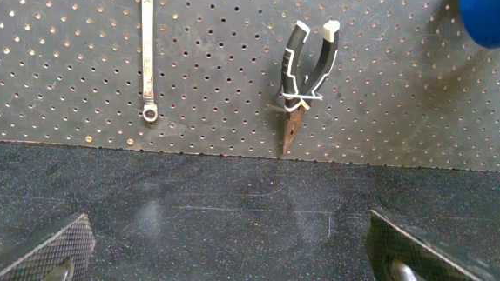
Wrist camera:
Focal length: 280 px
The lateral move that lines the hand up with the wrench is 4.1 inches to the left.
The off-center distance of the pegboard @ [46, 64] from the gripper centerline is 8.4 inches to the left.
To line up with the pliers, the gripper must shift right.
Judging by eye, the pliers are 13.3 inches from the camera.
